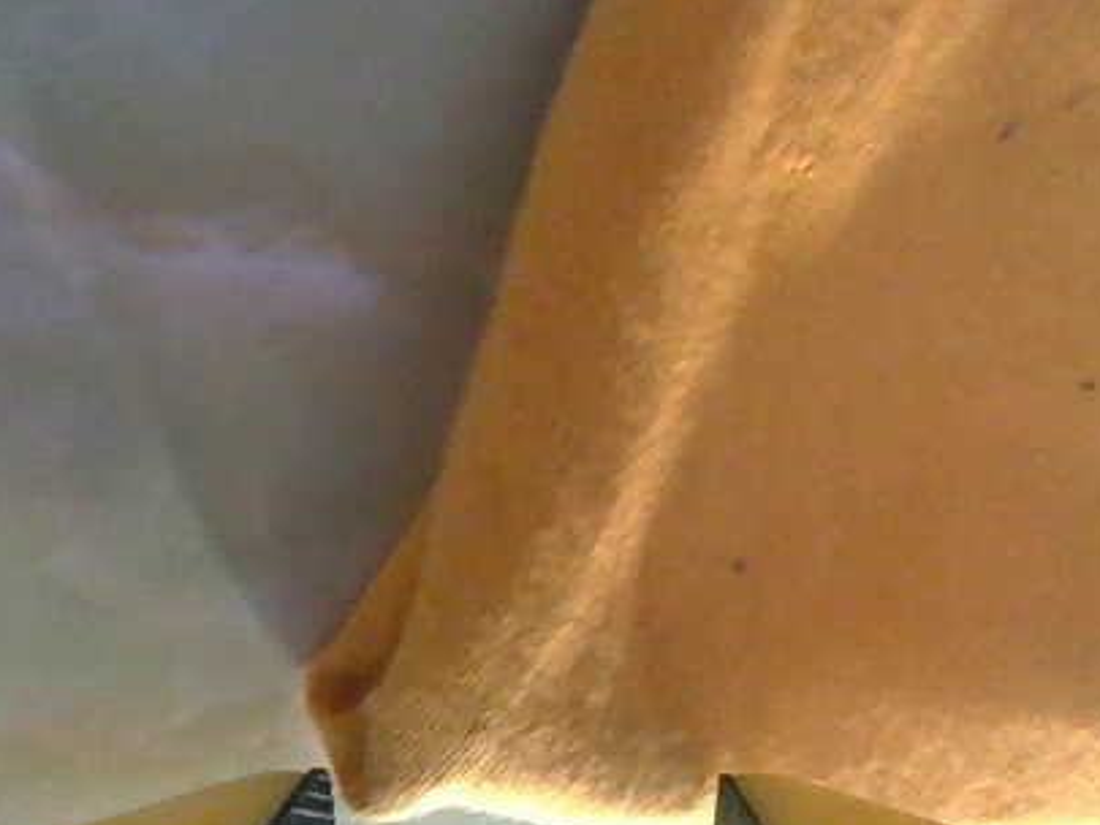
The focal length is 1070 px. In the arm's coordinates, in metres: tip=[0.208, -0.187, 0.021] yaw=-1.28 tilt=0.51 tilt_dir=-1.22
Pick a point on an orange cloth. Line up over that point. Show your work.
Orange cloth: at (916, 446)
Going straight down, the gripper lands at: (520, 758)
Error right in the image: about 0.044 m
Error up in the image: about 0.021 m
Image right, in the arm's axes = (cos(yaw), sin(yaw)) = (cos(-1.28), sin(-1.28)) = (0.287, -0.958)
Image up, in the arm's axes = (-sin(yaw), cos(yaw)) = (0.958, 0.287)
Move = error right * image right + error up * image up = 0.044 * (0.287, -0.958) + 0.021 * (0.958, 0.287) = (0.033, -0.036) m
Target = tip + move = (0.208, -0.187) + (0.033, -0.036) = (0.241, -0.223) m
Length of the move = sqrt(0.033^2 + (-0.036)^2) = 0.049 m
Lined up to begin with (within 0.02 m)? 0.049 >= 0.02, so no
